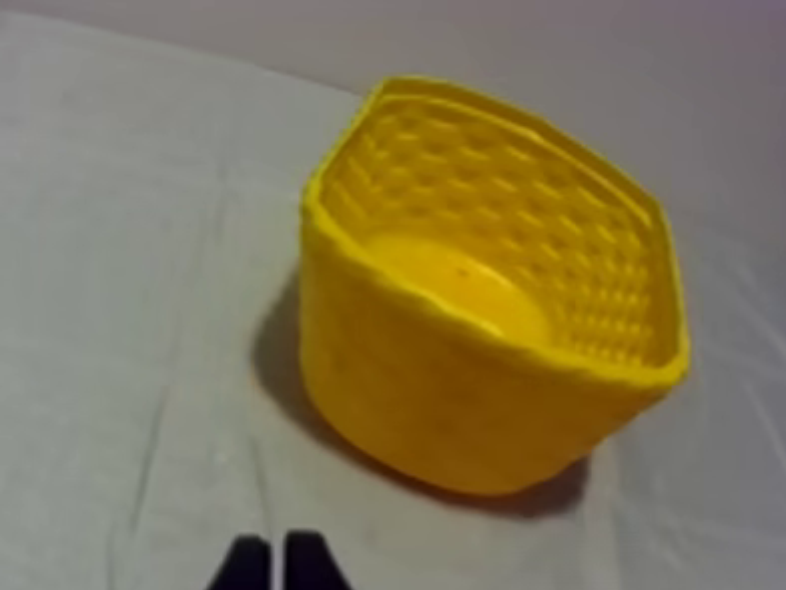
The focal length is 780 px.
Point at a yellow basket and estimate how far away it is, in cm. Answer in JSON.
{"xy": [494, 340], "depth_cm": 27.3}
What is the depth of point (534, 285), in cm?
46.8
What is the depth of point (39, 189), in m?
0.42
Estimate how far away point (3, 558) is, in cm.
26.8
